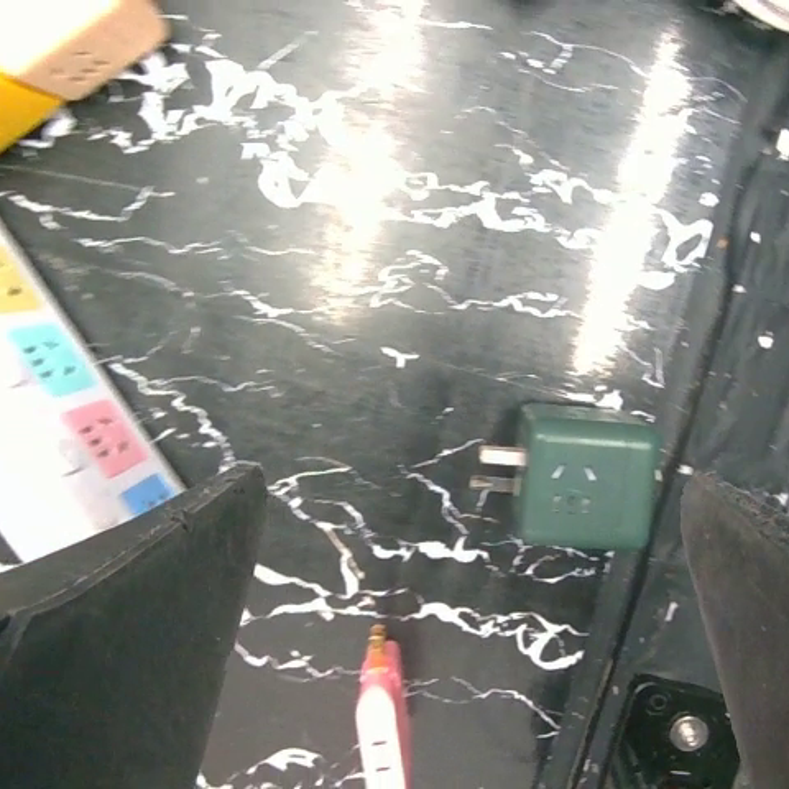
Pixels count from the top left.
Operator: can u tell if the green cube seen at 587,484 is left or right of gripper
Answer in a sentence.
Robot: To grasp the green cube seen at 587,484, the jaws have to slide right.
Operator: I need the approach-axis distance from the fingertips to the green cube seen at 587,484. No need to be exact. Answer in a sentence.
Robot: Looking down the gripper's axis, the fingertips are behind the green cube seen at 587,484 by 0.09m.
